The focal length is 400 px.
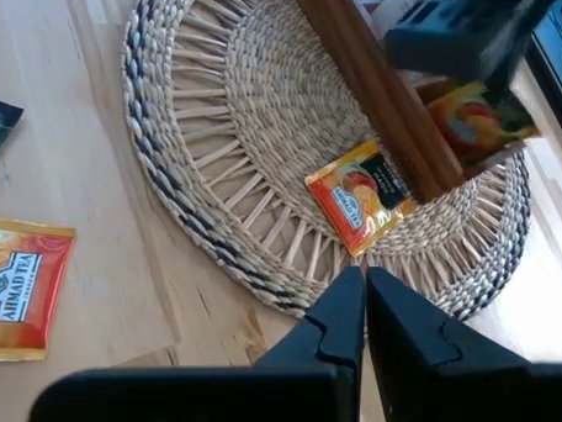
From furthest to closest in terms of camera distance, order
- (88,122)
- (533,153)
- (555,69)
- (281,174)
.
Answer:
(555,69) > (533,153) > (281,174) > (88,122)

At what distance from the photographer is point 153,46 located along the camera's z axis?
11.04 inches

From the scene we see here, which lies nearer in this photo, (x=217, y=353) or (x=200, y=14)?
(x=217, y=353)

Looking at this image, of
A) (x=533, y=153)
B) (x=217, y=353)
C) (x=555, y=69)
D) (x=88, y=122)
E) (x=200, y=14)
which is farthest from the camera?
(x=555, y=69)

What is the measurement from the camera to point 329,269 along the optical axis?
266 mm

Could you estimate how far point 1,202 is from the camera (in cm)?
21.8

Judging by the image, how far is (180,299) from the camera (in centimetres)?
23.1

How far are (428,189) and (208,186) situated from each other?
16.3cm

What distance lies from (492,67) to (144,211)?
0.675 ft

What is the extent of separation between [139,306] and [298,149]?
0.489 feet

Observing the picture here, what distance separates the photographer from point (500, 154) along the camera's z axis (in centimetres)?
28.5

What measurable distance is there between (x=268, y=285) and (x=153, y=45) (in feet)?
0.584

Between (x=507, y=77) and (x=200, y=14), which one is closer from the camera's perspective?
(x=507, y=77)

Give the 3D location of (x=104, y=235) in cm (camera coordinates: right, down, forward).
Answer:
(-9.4, 1.3, 22.9)

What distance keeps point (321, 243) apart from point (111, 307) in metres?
0.130

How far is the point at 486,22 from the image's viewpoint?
185mm

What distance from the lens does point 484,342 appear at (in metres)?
0.062

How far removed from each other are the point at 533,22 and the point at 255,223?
208 millimetres

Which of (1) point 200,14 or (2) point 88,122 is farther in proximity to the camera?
(1) point 200,14

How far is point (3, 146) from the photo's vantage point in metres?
0.228

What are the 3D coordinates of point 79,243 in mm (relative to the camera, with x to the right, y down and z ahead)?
(-104, 17, 223)

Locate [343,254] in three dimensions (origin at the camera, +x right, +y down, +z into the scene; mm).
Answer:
(43, 30, 273)

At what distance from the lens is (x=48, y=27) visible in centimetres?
26.2
